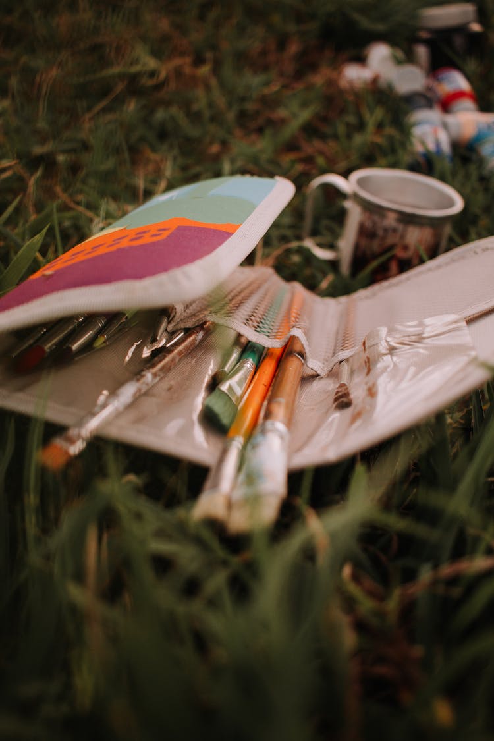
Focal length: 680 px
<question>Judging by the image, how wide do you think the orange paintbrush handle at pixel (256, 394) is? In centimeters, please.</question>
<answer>Looks like 0.9 centimetres.</answer>
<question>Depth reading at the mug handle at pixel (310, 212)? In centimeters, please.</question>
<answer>53.2 centimetres.</answer>
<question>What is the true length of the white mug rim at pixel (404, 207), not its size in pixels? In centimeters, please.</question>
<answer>It measures roughly 8.3 centimetres.</answer>
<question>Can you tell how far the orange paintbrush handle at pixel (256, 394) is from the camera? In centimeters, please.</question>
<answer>Somewhere near 31.9 centimetres.</answer>
